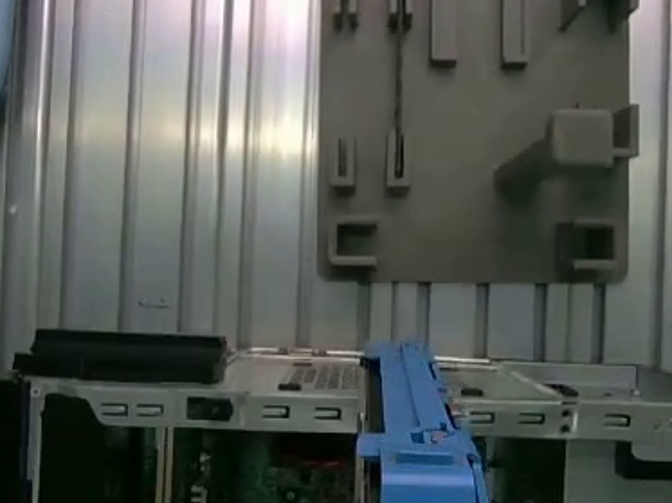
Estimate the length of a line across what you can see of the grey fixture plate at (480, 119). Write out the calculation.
Physical span ≈ 20.2 cm
Edges: (319, 118), (636, 120)
Span in the image = √((636 - 319)² + (120 - 118)²) = 317 px
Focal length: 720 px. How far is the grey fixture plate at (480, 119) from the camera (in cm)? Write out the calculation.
Distance = focal length × physical span / span in the image = 720 × 20.2 / 317 = 45.9 cm
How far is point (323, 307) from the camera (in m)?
0.481
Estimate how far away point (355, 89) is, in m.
0.476
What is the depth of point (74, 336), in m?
0.337
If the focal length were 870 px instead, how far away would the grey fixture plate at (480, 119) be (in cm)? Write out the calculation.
Distance = focal length × physical span / span in the image = 870 × 20.2 / 317 = 55.4 cm
